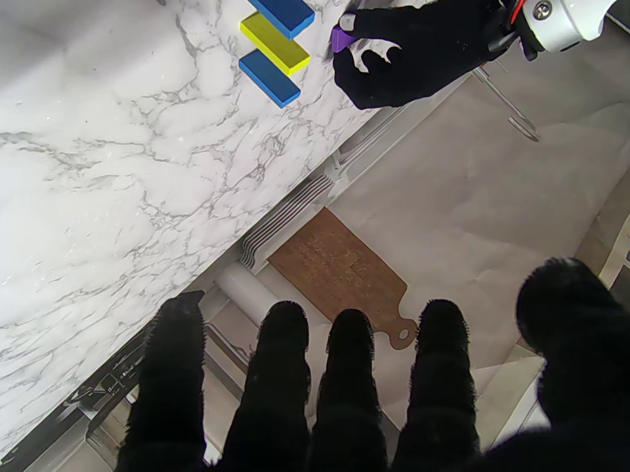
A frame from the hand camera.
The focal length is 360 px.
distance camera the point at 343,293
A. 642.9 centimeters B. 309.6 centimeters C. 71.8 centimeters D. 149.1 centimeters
C
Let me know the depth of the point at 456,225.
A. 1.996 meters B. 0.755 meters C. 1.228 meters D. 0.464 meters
B
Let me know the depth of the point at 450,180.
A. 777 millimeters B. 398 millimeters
A
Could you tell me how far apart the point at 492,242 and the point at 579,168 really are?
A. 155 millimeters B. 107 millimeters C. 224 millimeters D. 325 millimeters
D
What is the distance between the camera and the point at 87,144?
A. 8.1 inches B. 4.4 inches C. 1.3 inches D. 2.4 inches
A
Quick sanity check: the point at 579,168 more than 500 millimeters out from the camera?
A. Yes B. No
A
